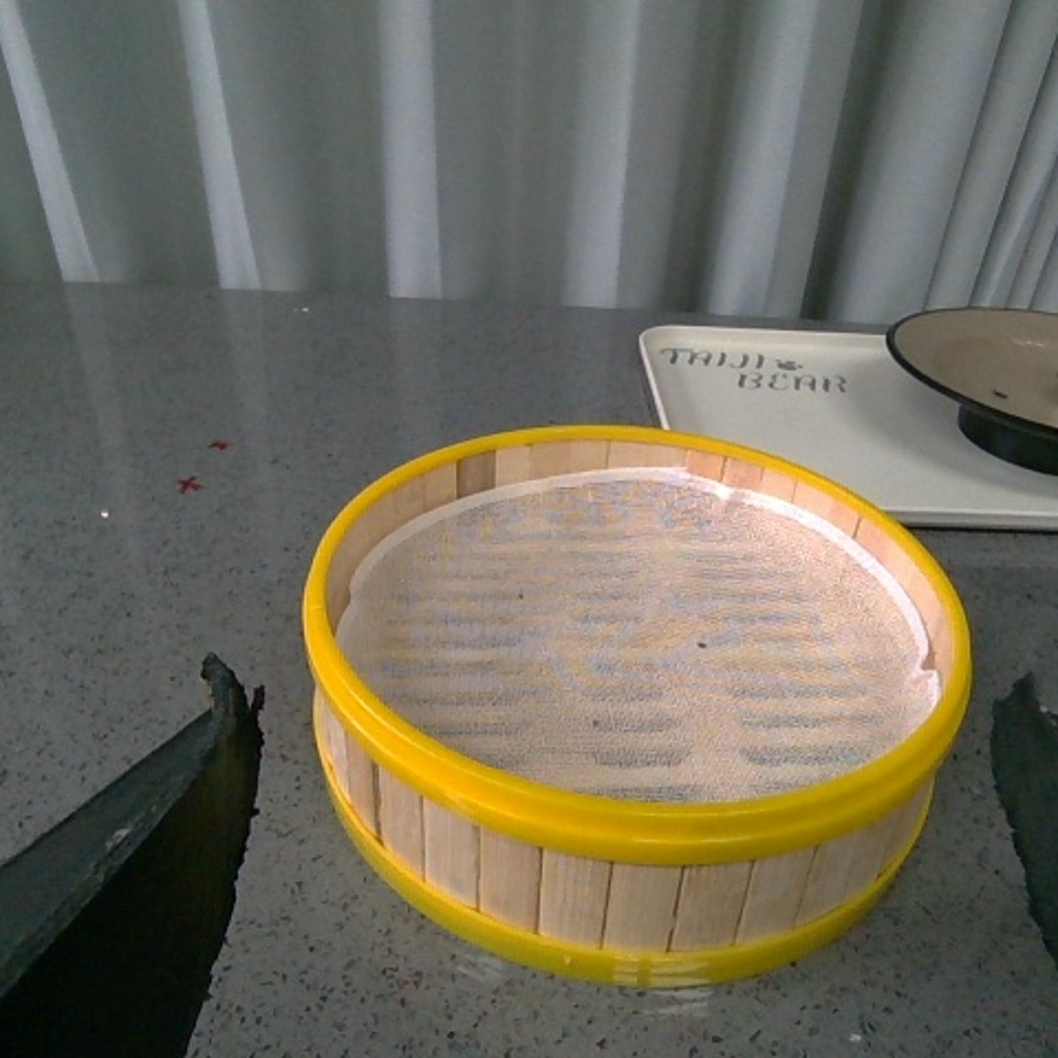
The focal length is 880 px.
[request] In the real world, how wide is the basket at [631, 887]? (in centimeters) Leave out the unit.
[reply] 19.9
